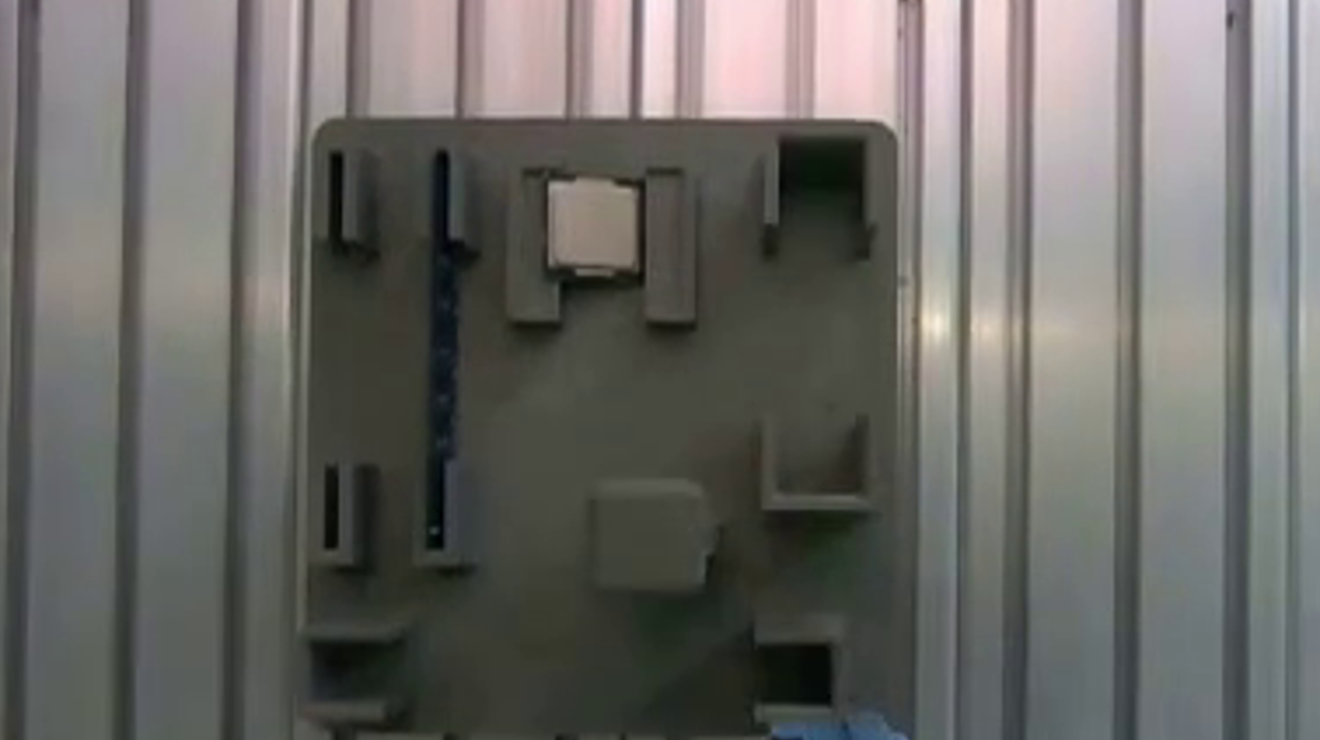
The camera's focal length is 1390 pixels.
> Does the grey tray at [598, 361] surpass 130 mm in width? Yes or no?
yes
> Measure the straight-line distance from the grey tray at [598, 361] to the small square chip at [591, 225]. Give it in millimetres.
47
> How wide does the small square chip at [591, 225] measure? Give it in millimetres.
31
